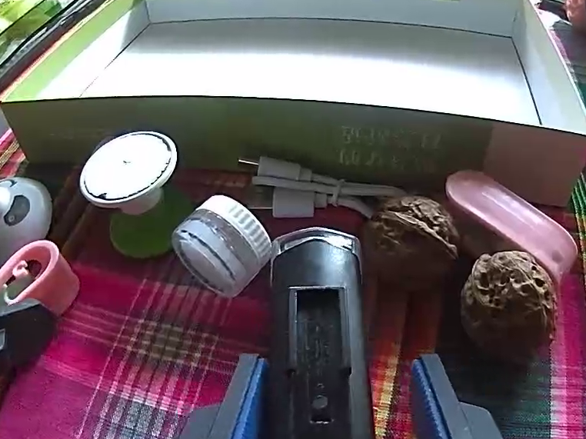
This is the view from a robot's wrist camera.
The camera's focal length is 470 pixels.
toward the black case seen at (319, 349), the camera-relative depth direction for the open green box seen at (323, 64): closer
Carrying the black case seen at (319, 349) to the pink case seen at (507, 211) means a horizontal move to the right in the frame.
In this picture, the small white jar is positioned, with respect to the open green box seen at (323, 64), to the left.
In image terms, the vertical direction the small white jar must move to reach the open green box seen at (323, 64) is up.
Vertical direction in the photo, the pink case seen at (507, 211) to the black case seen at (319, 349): down.
